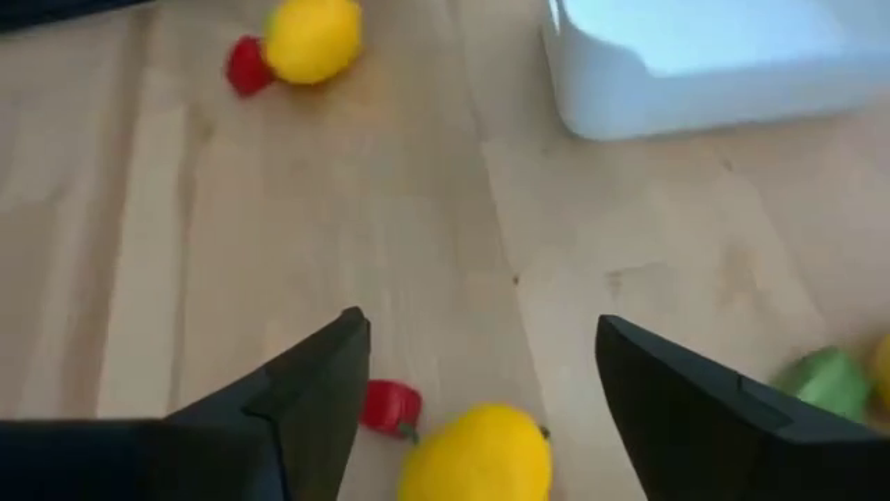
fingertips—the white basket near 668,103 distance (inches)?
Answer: around 7.4 in
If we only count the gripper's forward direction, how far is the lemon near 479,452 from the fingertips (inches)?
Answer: around 1.4 in
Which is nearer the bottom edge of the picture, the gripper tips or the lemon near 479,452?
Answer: the lemon near 479,452
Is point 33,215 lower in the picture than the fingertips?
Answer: no
